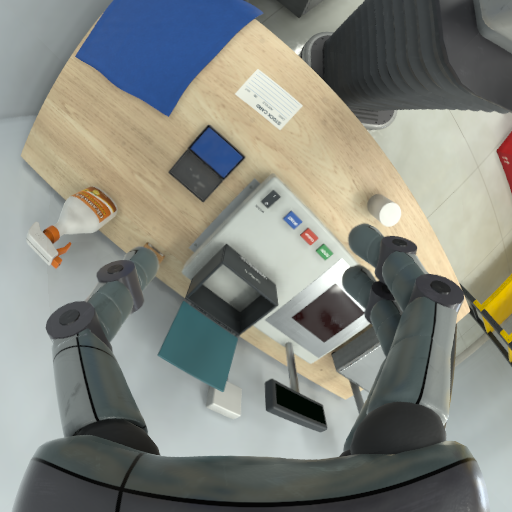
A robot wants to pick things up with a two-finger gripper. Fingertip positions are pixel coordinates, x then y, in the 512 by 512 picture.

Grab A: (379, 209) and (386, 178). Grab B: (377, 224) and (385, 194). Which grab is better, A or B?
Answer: B

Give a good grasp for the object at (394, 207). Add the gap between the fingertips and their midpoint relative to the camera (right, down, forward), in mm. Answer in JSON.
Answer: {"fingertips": [[375, 223], [393, 197]], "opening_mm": 78, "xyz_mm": [302, -107, 568]}

